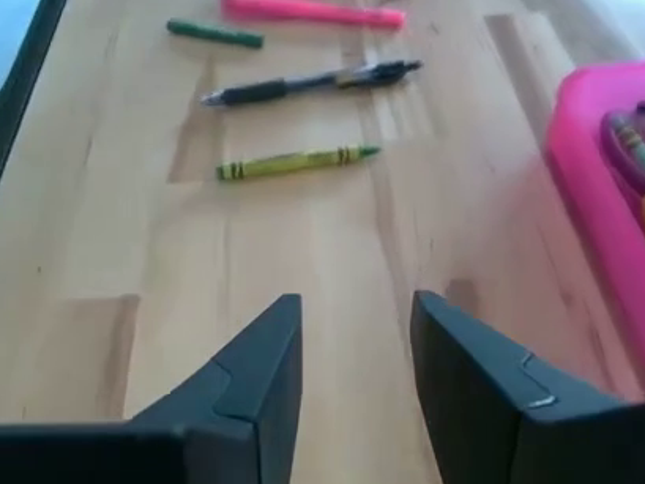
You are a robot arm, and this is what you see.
Q1. From the camera's point of view, which way should the gripper move to reach the slim green paper-wrapped crayon at column 182, row 27, left or right?
A1. left

Q2. Which half of the photo could you skip when looking for the slim green paper-wrapped crayon at column 182, row 27, right or left?
A2. right

